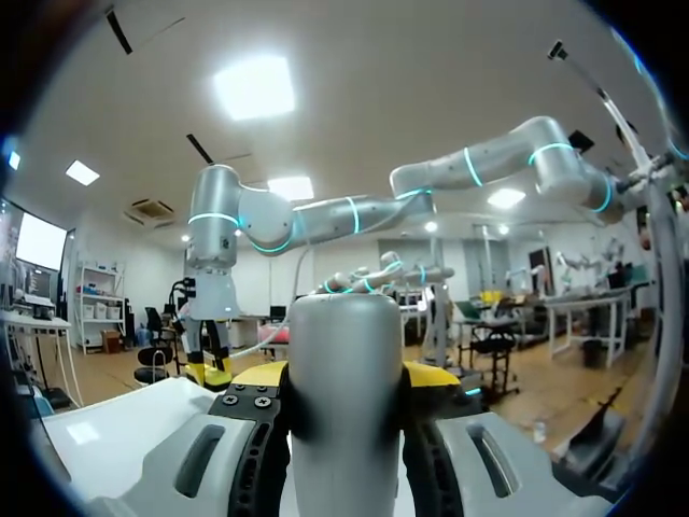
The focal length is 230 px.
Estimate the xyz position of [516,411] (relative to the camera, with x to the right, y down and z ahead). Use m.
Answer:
(1.274, 1.113, 1.124)

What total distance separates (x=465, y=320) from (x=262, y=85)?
278.2cm

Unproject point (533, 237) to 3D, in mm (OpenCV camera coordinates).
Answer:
(4461, -713, 4193)

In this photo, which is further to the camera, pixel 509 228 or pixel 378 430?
pixel 509 228

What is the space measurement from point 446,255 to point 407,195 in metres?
5.311

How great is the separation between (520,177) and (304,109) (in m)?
3.159

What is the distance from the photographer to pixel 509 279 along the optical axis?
418.0 cm

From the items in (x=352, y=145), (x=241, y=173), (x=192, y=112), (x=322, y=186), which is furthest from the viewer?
(x=322, y=186)

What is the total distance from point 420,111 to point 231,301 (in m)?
2.259

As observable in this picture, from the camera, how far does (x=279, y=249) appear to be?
47.3cm

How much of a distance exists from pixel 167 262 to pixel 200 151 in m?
3.751

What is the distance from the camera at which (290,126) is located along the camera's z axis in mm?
1911

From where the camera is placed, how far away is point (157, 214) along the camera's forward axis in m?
3.074

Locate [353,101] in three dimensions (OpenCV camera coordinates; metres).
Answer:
(0.034, -1.478, 1.655)

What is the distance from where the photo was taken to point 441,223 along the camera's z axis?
454.6 centimetres

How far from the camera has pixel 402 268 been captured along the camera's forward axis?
1.370 m

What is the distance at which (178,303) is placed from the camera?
4.281 metres

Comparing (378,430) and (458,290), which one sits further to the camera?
(458,290)

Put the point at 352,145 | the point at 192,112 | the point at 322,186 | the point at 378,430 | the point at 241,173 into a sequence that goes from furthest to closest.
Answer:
the point at 322,186 > the point at 241,173 > the point at 352,145 > the point at 192,112 > the point at 378,430

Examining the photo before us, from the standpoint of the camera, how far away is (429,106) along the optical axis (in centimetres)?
165.4

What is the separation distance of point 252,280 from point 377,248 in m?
2.915

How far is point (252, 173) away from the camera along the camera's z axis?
2.611 meters

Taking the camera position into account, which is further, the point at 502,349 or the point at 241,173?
the point at 241,173
